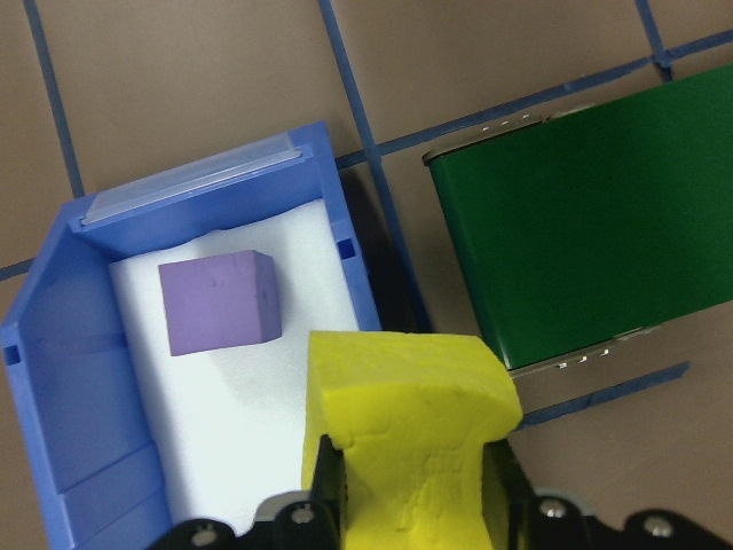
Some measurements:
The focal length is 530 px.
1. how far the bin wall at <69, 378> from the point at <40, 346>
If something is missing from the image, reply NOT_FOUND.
roughly 0.028 meters
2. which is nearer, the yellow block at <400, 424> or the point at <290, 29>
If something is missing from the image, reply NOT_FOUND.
the yellow block at <400, 424>
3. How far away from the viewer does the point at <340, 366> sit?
roughly 0.154 meters
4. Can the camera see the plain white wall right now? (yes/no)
no
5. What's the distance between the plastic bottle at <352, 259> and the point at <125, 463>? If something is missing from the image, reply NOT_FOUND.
NOT_FOUND
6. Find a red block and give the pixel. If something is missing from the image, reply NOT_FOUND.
NOT_FOUND
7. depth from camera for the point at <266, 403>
roughly 0.380 meters
